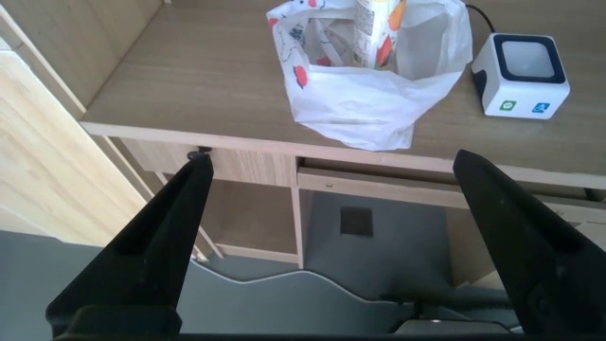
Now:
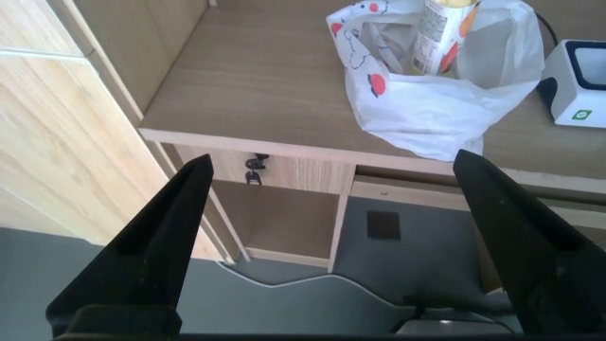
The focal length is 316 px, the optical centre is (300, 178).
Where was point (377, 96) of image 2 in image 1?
[302, 87]
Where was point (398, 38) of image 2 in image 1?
[344, 33]
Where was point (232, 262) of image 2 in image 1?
[205, 259]
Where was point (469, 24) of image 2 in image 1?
[398, 18]
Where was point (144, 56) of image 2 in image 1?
[85, 51]
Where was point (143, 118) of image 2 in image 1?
[86, 112]
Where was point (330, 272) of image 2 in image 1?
[302, 268]
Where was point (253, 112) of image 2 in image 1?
[193, 105]
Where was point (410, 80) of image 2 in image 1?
[331, 72]
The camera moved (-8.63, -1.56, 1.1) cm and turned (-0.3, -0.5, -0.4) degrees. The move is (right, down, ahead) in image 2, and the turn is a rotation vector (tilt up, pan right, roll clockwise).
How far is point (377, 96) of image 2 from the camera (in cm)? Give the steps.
Match in image 1: (302, 87)
Lens distortion: small
Without the rotation = (302, 87) rotated by (0.3, 0.5, 0.4) degrees = (305, 85)
Shift in x = 305 - 377 = -72 px
Pixels from centre = 305 - 300 = 5 px
Depth = (focal length * move right - pixels from centre * move ahead) / shift = (316 * (-8.63) - 5 * 1.1) / (-72) = (-2727.08 - 5.5) / (-72) = -2732.58 / (-72) = 38.0 cm
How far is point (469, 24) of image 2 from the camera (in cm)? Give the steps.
Match in image 1: (398, 18)
Lens distortion: small
Without the rotation = (398, 18) rotated by (0.3, 0.5, 0.4) degrees = (402, 16)
Shift in x = 402 - 469 = -67 px
Pixels from centre = 402 - 300 = 102 px
Depth = (focal length * move right - pixels from centre * move ahead) / shift = (316 * (-8.63) - 102 * 1.1) / (-67) = (-2727.08 - 112.2) / (-67) = -2839.28 / (-67) = 42.4 cm
